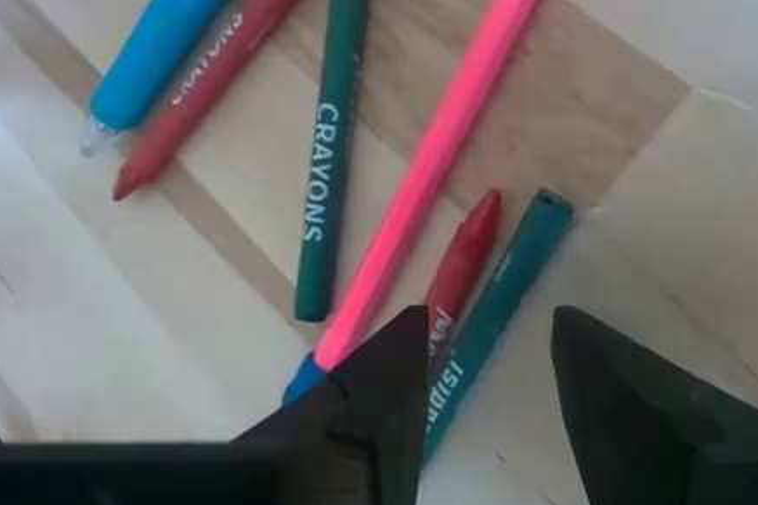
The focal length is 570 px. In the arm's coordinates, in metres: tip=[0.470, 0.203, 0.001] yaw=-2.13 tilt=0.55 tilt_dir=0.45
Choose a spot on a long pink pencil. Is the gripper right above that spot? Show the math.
Long pink pencil: at (451, 120)
Going straight down, the gripper lands at: (502, 321)
Offset right in the picture ≈ -0.012 m
Offset up in the picture ≈ 0.041 m
Picture right, in the arm's axes = (cos(yaw), sin(yaw)) = (cos(-2.13), sin(-2.13)) = (-0.531, -0.848)
Picture up, in the arm's axes = (-sin(yaw), cos(yaw)) = (0.848, -0.531)
Move = offset right × picture right + offset up × picture up = -0.012 × (-0.531, -0.848) + 0.041 × (0.848, -0.531) = (0.041, -0.012) m
Target = tip + move = (0.470, 0.203) + (0.041, -0.012) = (0.511, 0.191) m
Length of the move = √(0.041² + (-0.012)²) = 0.043 m
Lined up (within 0.02 m)? 0.043 ≥ 0.02, so no
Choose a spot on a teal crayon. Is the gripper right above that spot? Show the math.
Teal crayon: at (493, 306)
Going straight down, the gripper lands at: (502, 321)
Offset right in the picture ≈ -0.002 m
Offset up in the picture ≈ 0.003 m
Picture right, in the arm's axes = (cos(yaw), sin(yaw)) = (cos(-2.13), sin(-2.13)) = (-0.531, -0.848)
Picture up, in the arm's axes = (-sin(yaw), cos(yaw)) = (0.848, -0.531)
Move = offset right × picture right + offset up × picture up = -0.002 × (-0.531, -0.848) + 0.003 × (0.848, -0.531) = (0.004, 0.000) m
Target = tip + move = (0.470, 0.203) + (0.004, 0.000) = (0.474, 0.203) m
Length of the move = √(0.004² + 0.000²) = 0.004 m
Lined up (within 0.02 m)? 0.004 < 0.02, so yes
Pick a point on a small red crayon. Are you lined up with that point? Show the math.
Small red crayon: at (458, 276)
Going straight down, the gripper lands at: (502, 321)
Offset right in the picture ≈ -0.010 m
Offset up in the picture ≈ 0.009 m
Picture right, in the arm's axes = (cos(yaw), sin(yaw)) = (cos(-2.13), sin(-2.13)) = (-0.531, -0.848)
Picture up, in the arm's axes = (-sin(yaw), cos(yaw)) = (0.848, -0.531)
Move = offset right × picture right + offset up × picture up = -0.010 × (-0.531, -0.848) + 0.009 × (0.848, -0.531) = (0.013, 0.004) m
Target = tip + move = (0.470, 0.203) + (0.013, 0.004) = (0.483, 0.207) m
Length of the move = √(0.013² + 0.004²) = 0.014 m
Lined up (within 0.02 m)? 0.014 < 0.02, so yes
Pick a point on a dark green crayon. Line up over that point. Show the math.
Dark green crayon: at (330, 120)
Going straight down, the gripper lands at: (502, 321)
Offset right in the picture ≈ -0.041 m
Offset up in the picture ≈ 0.041 m
Picture right, in the arm's axes = (cos(yaw), sin(yaw)) = (cos(-2.13), sin(-2.13)) = (-0.531, -0.848)
Picture up, in the arm's axes = (-sin(yaw), cos(yaw)) = (0.848, -0.531)
Move = offset right × picture right + offset up × picture up = -0.041 × (-0.531, -0.848) + 0.041 × (0.848, -0.531) = (0.057, 0.013) m
Target = tip + move = (0.470, 0.203) + (0.057, 0.013) = (0.527, 0.216) m
Length of the move = √(0.057² + 0.013²) = 0.058 m
Lined up before the move (within 0.02 m)? 0.058 ≥ 0.02, so no
